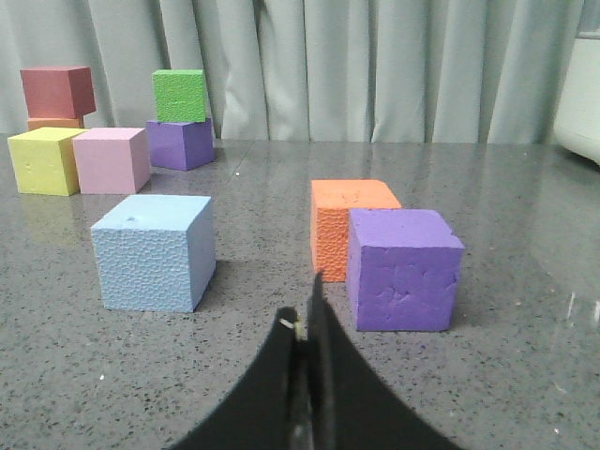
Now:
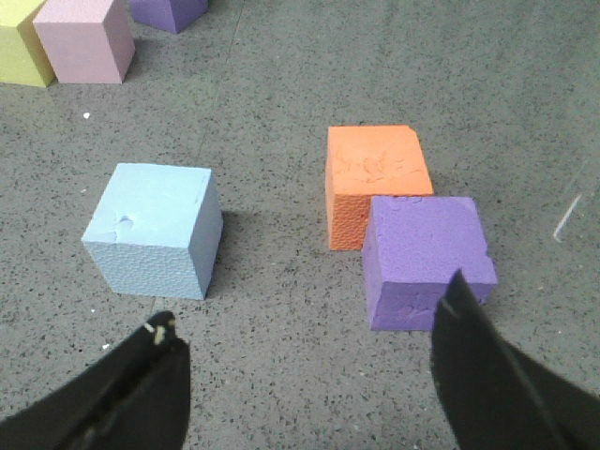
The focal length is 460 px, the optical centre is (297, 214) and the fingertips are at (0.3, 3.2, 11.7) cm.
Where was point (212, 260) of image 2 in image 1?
[204, 283]
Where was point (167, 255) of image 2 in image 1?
[166, 243]
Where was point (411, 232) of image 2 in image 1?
[384, 224]
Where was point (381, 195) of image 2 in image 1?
[357, 208]
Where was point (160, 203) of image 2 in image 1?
[164, 211]
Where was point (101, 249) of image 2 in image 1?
[106, 240]
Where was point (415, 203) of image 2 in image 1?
[387, 212]
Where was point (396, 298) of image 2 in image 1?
[376, 272]
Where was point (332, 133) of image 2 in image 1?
[314, 183]
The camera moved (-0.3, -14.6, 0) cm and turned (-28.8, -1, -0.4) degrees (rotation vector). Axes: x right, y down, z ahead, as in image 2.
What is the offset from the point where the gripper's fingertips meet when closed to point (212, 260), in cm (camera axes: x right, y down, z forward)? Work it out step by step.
In image 1: (204, 283)
Lens distortion: small
Without the rotation = (204, 283) rotated by (28.8, 1, 0.4) degrees = (208, 44)
Shift in y = 44 - 260 = -216 px
Pixels from centre = 44 - 214 = -170 px
Depth = (focal length * move down - pixels from centre * move ahead) / shift = (460 * (-14.6) - (-170) * 0) / (-216) = (-6716 - 0) / (-216) = -6716 / (-216) = 31.1 cm
Right of the camera = (x - centre x) * depth / focal length = (212 - 297) * 31.1 / 460 = -5.7 cm
Down from the camera = (y - centre y) * depth / focal length = (260 - 214) * 31.1 / 460 = 3.1 cm
Offset = (right, down, depth) - fingertips = (-5.7, 3.1, 31.1) - (0.3, 3.2, 11.7) = (-6.0, -0.1, 19.4) cm
Between the fingers? no
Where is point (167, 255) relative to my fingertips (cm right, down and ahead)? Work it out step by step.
In image 1: (166, 243)
Lens distortion: small
Without the rotation = (166, 243) rotated by (28.8, 1, 0.4) degrees = (162, -3)
Shift in y = -3 - 255 = -258 px
Pixels from centre = -3 - 214 = -217 px
Depth = (focal length * move down - pixels from centre * move ahead) / shift = (460 * (-14.6) - (-217) * 0) / (-258) = (-6716 - 0) / (-258) = -6716 / (-258) = 26.0 cm
Right of the camera = (x - centre x) * depth / focal length = (167 - 297) * 26.0 / 460 = -7.3 cm
Down from the camera = (y - centre y) * depth / focal length = (255 - 214) * 26.0 / 460 = 2.3 cm
Offset = (right, down, depth) - fingertips = (-7.3, 2.3, 26.0) - (0.3, 3.2, 11.7) = (-7.6, -0.9, 14.3) cm
Between the fingers? no
